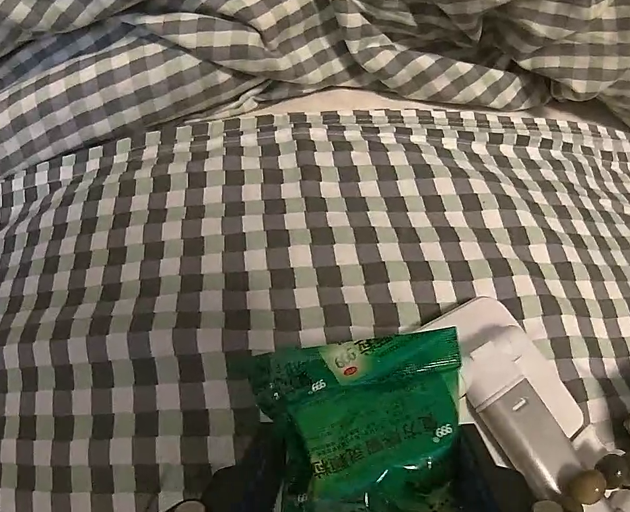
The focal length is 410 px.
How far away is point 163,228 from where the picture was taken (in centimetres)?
18.4

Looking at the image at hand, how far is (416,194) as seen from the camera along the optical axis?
197 mm

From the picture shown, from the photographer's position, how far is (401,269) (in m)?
0.170

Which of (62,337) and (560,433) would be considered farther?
(62,337)

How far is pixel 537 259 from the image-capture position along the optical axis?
0.578ft

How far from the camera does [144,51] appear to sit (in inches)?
8.05

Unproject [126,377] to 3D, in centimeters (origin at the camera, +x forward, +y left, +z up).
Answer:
(13.9, 7.3, -4.3)

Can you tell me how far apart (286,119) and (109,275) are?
0.129m

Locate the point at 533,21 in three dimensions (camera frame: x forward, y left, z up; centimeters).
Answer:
(20.3, -13.0, 15.9)

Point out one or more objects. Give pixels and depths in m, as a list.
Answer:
- green sachet [374, 465]: 0.100 m

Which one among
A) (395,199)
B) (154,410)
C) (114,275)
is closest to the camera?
(154,410)

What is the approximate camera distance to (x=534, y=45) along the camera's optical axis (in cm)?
21.6

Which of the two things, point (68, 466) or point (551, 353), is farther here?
point (551, 353)

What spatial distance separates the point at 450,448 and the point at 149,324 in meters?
0.120

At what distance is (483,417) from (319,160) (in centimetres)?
14.8

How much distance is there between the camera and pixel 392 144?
0.220m

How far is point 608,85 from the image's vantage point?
209mm

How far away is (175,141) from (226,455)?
173mm
